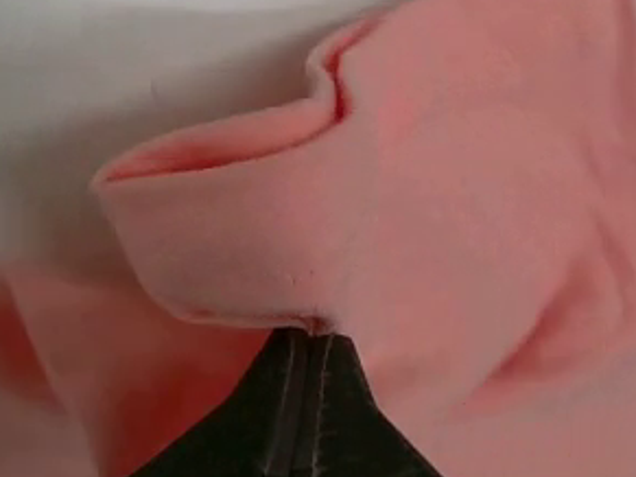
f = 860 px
1. closer to camera: the spot at [468, 167] or the spot at [604, 320]?
spot at [468, 167]
2. Work out how far the spot at [532, 169] is from the camera's viewpoint. Measure in cm. Roughly is fine. Leave out the unit.
22
3. What is the Euclidean distance between the spot at [16, 62] and the spot at [532, 169] (cm)? Roughly is fine. Leave out the unit.
13
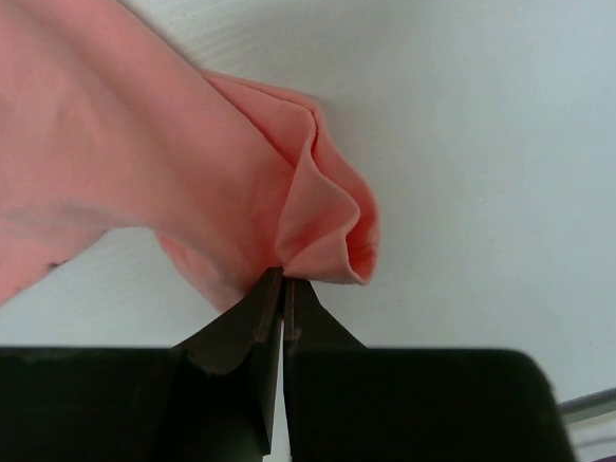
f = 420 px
4. closer to camera: the spot at [288, 281] or the spot at [603, 130]?
spot at [288, 281]
5. Work out how far the spot at [82, 265] is from the camera's viewpoint. Measure in cm. Roughly is fine. Leave out the unit.
18
6. What is the Euclidean distance between the spot at [241, 11] and the spot at [288, 281] (cm)? Roughly is fine. Leave out the unit.
9
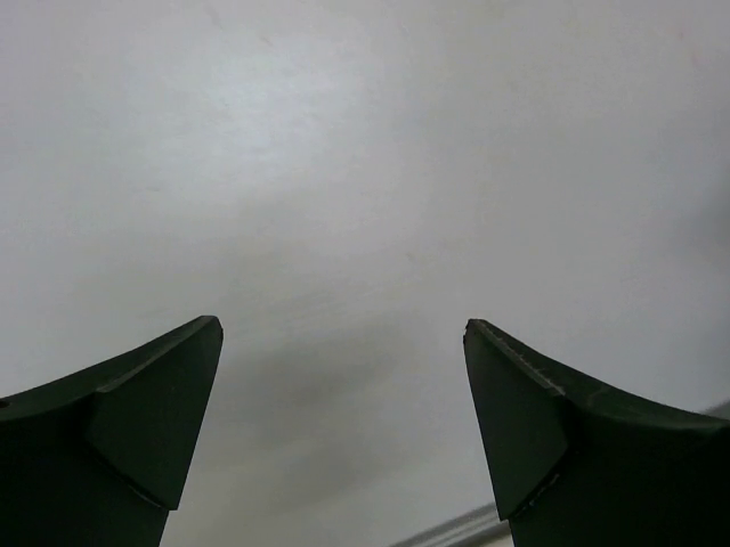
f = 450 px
7. closer to camera: the spot at [671, 386] or the spot at [302, 261]?
spot at [302, 261]
8. Work out how far the spot at [494, 503] is from the camera's viewpoint. Measure in cm. Roughly is fine. Leave out the unit.
34
9. What is the Euclidean distance between the spot at [26, 174] and the spot at [671, 386] (cm)? Roughly is fine. Leave out the unit.
48
